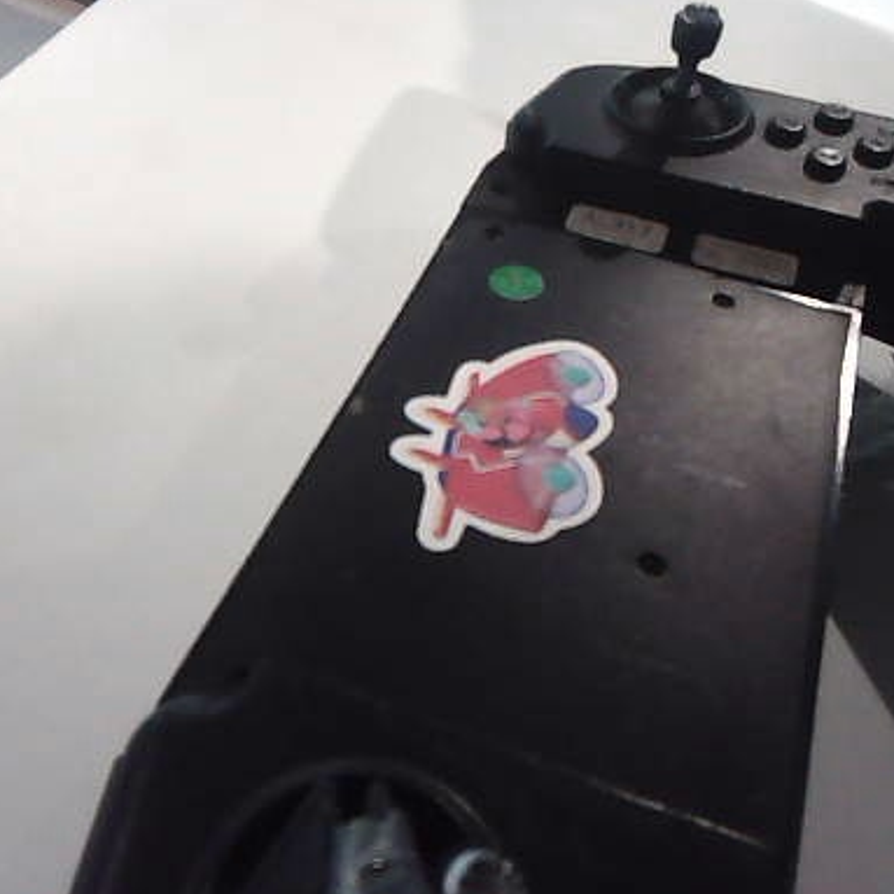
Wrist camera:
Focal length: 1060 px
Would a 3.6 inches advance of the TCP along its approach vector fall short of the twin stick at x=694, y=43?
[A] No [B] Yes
B
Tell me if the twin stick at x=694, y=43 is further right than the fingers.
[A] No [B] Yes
B
